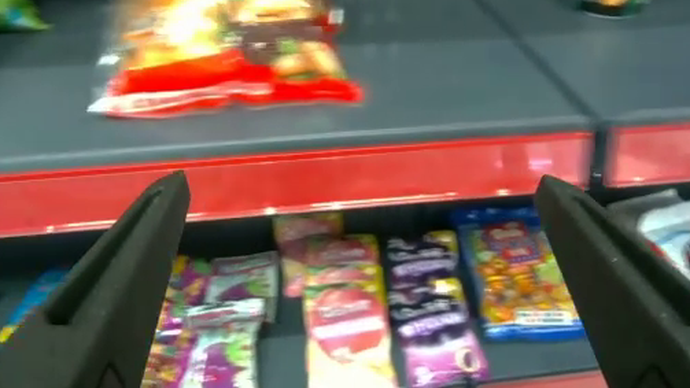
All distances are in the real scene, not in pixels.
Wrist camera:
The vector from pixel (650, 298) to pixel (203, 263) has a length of 0.689 meters.
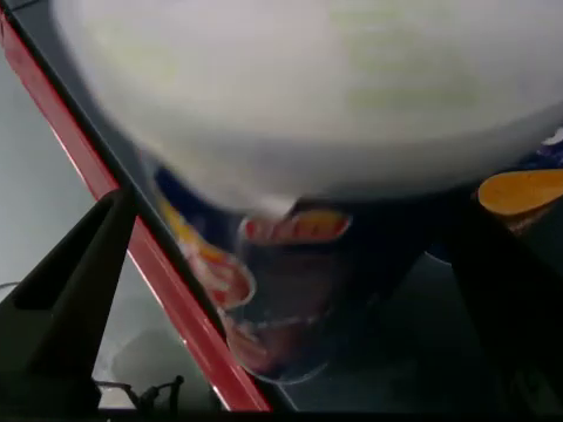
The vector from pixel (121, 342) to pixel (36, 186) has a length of 0.622 meters.
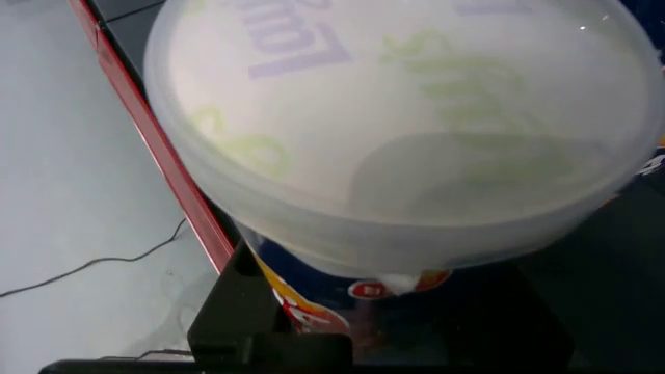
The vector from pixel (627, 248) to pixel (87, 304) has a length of 1.337 meters.
